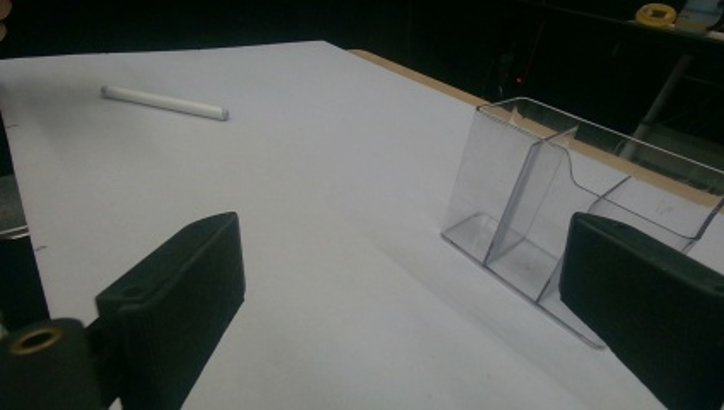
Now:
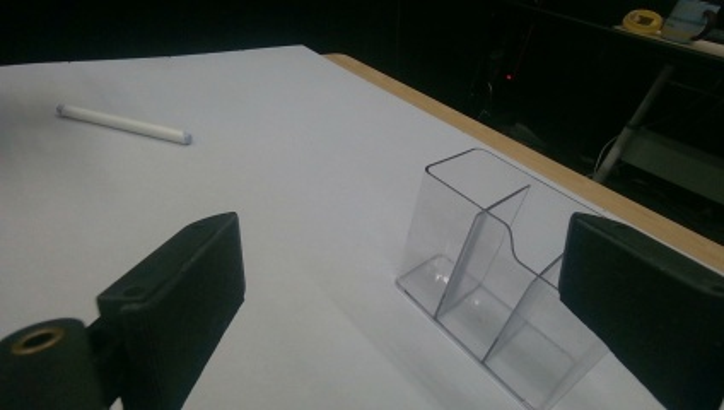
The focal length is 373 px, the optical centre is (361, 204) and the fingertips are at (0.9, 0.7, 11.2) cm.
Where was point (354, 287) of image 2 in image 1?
[400, 240]
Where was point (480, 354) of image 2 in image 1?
[533, 296]
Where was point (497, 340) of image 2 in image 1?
[548, 284]
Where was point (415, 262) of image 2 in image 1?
[458, 218]
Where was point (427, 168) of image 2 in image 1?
[478, 108]
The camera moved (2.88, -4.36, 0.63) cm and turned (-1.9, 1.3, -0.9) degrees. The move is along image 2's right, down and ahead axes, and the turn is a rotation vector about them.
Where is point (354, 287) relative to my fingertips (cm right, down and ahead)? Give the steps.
Same point in image 1: (400, 240)
Lens distortion: small
Corrected for the turn = (400, 240) rotated by (1.9, -1.3, 0.9) degrees = (391, 228)
Shift in y = 228 − 287 = -59 px
Pixels from centre = 228 − 204 = 24 px
Depth = (focal length × move down − pixels from centre × move ahead) ÷ shift = (373 × (-4.36) − 24 × 0.63) ÷ (-59) = (-1626.28 − 15.12) ÷ (-59) = -1641.4 ÷ (-59) = 27.8 cm
Right of the camera = (x − centre x) × depth ÷ focal length = (354 − 361) × 27.8 ÷ 373 = -0.5 cm
Down from the camera = (y − centre y) × depth ÷ focal length = (287 − 204) × 27.8 ÷ 373 = 6.2 cm
From the fingertips = (right, down, depth) − fingertips = (-0.5, 6.2, 27.8) − (0.9, 0.7, 11.2) = (-1.4, 5.5, 16.6) cm
Between the fingers? no
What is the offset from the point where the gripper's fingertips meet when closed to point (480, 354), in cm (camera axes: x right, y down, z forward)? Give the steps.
Same point in image 1: (533, 296)
Lens distortion: small
Corrected for the turn = (533, 296) rotated by (1.9, -1.3, 0.9) degrees = (520, 285)
Shift in y = 285 − 354 = -69 px
Pixels from centre = 285 − 204 = 81 px
Depth = (focal length × move down − pixels from centre × move ahead) ÷ shift = (373 × (-4.36) − 81 × 0.63) ÷ (-69) = (-1626.28 − 51.03) ÷ (-69) = -1677.31 ÷ (-69) = 24.3 cm
Right of the camera = (x − centre x) × depth ÷ focal length = (480 − 361) × 24.3 ÷ 373 = 7.8 cm
Down from the camera = (y − centre y) × depth ÷ focal length = (354 − 204) × 24.3 ÷ 373 = 9.8 cm
From the fingertips = (right, down, depth) − fingertips = (7.8, 9.8, 24.3) − (0.9, 0.7, 11.2) = (6.9, 9.1, 13.1) cm
Between the fingers? no
